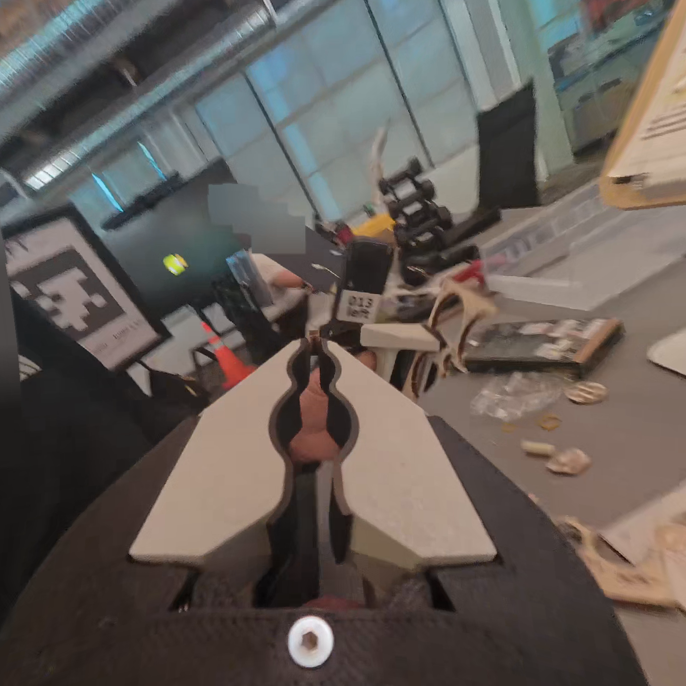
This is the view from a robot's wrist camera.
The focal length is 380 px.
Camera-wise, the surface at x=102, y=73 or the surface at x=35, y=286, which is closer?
That's the surface at x=35, y=286.

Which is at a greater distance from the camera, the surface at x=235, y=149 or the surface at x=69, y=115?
The farther one is the surface at x=235, y=149.

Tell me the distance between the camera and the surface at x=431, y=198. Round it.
1.3m.

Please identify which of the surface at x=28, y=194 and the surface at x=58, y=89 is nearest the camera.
It looks like the surface at x=58, y=89 is nearer.

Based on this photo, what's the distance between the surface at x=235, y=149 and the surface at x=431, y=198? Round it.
Close to 4.4m.

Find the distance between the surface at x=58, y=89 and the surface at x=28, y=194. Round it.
Close to 1.6m.

